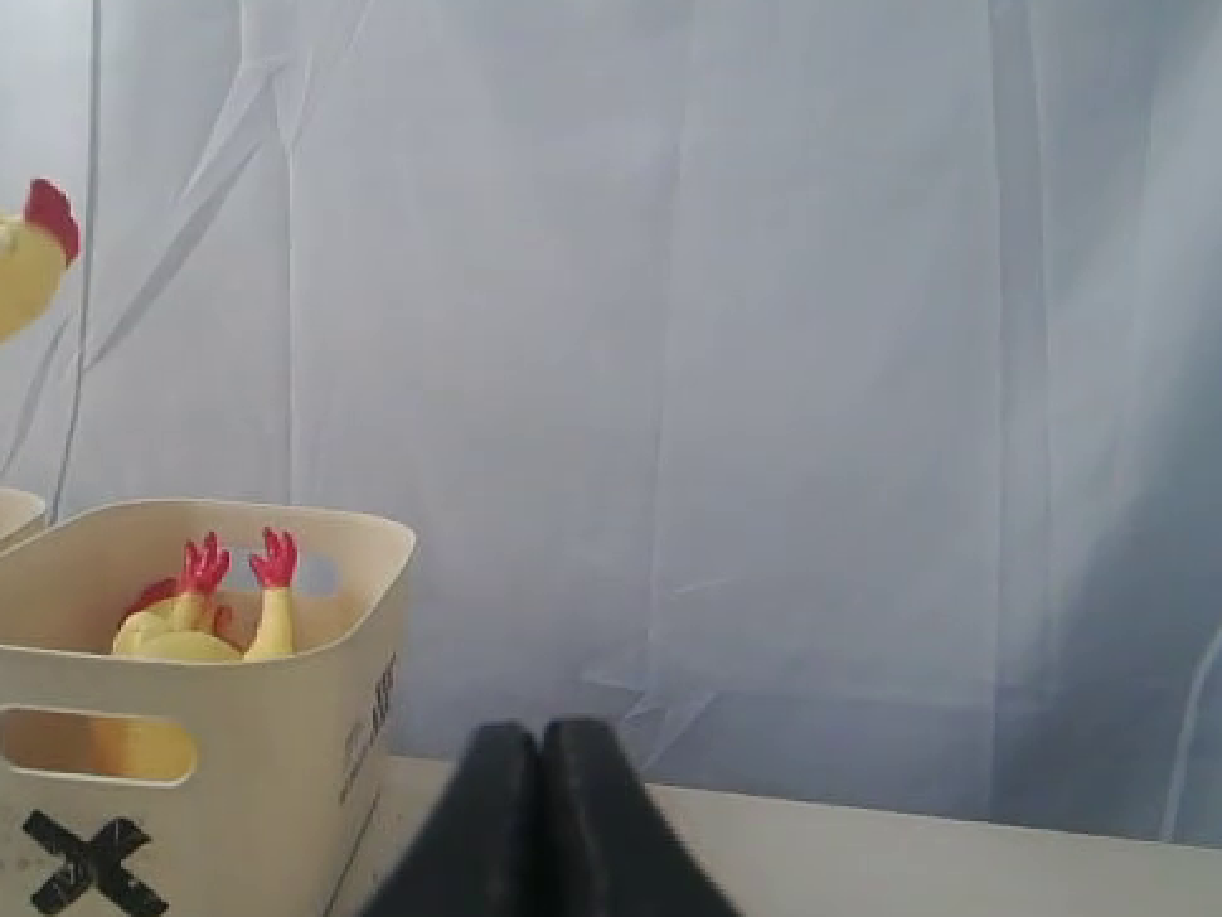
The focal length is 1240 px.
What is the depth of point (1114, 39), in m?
0.704
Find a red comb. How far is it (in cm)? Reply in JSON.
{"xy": [49, 210], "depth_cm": 47.2}
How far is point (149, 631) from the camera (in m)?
0.555
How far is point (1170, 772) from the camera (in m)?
0.782
